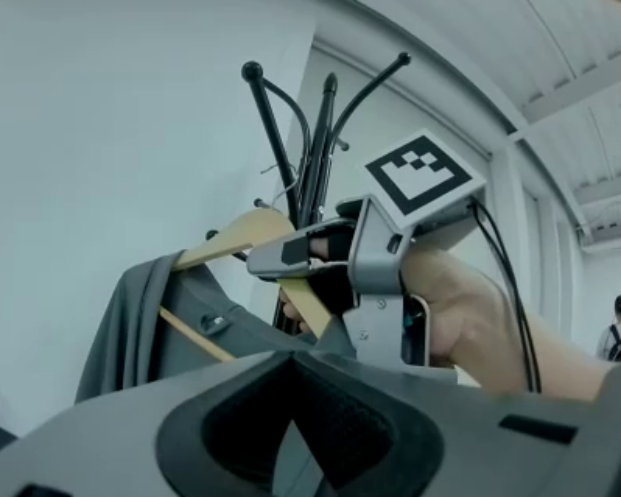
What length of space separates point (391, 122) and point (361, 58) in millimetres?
408

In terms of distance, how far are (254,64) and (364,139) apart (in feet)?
3.176

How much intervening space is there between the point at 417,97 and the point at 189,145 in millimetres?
1403

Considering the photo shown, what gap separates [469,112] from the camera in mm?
1307

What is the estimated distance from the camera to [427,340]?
136 millimetres

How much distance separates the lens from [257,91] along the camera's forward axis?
0.671 feet

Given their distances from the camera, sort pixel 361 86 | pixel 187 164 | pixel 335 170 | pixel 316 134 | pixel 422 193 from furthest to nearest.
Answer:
1. pixel 361 86
2. pixel 335 170
3. pixel 187 164
4. pixel 316 134
5. pixel 422 193

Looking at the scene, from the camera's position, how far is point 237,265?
576 mm

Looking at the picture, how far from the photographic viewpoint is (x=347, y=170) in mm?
967

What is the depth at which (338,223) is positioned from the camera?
16.7 cm

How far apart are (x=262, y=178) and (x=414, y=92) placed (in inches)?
49.52

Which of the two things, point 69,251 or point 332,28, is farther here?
point 332,28

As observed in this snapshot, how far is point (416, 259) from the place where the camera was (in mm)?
152

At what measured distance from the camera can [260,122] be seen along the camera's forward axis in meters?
0.655

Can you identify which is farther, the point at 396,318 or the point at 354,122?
the point at 354,122

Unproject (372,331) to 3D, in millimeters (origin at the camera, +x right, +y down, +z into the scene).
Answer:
(40, 52, 144)

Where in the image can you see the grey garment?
[126,324]

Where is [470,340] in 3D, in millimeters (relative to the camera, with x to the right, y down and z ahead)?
(112, 64, 143)
